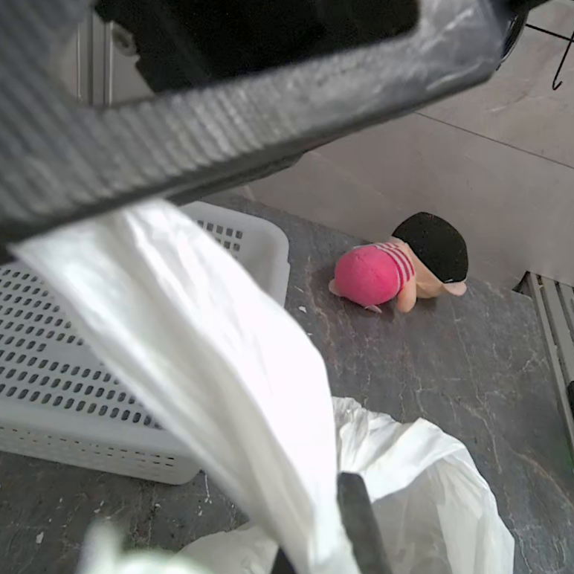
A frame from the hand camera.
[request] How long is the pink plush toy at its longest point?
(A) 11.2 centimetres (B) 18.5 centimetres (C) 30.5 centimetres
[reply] B
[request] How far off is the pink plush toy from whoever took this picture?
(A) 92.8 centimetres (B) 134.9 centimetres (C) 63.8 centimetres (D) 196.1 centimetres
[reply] C
